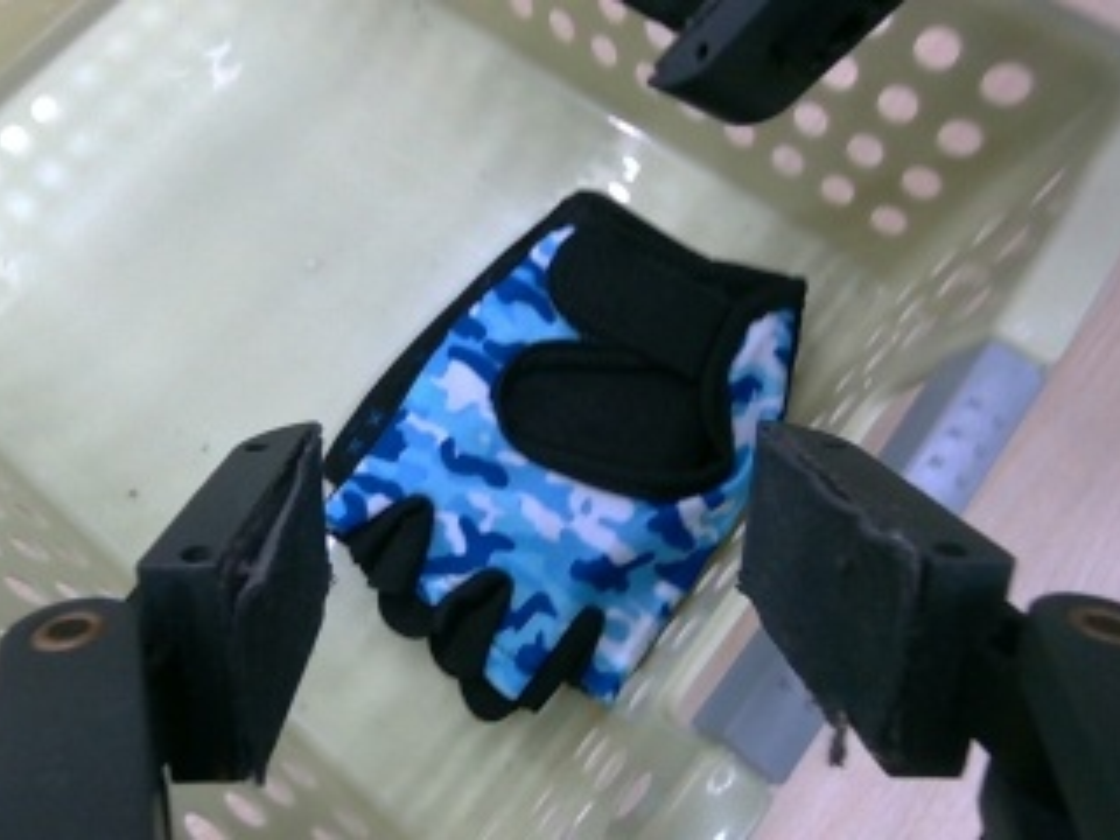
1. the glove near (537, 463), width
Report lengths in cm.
Somewhere near 8.8 cm.
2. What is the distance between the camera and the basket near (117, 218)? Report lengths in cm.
Looks like 22.9 cm.
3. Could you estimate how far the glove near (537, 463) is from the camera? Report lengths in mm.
It's about 174 mm away.
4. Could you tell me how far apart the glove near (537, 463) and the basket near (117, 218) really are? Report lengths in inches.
6.0 in
